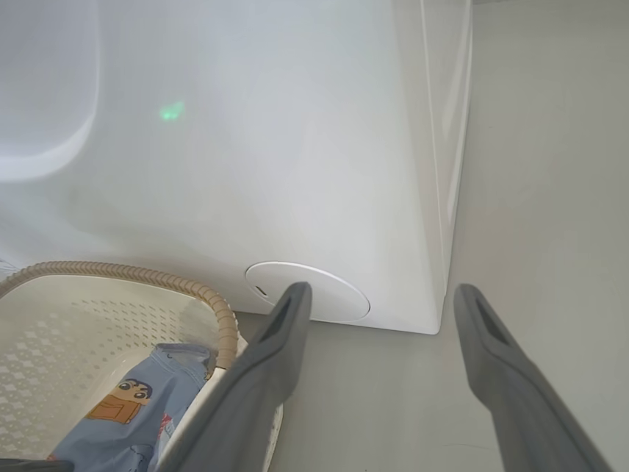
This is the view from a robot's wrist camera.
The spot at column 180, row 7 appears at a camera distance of 15 centimeters.
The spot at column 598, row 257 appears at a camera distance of 33 centimeters.
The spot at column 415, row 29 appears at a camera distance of 13 centimeters.
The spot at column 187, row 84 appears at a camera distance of 17 centimeters.
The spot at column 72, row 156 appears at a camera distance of 25 centimeters.
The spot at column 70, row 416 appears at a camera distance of 42 centimeters.
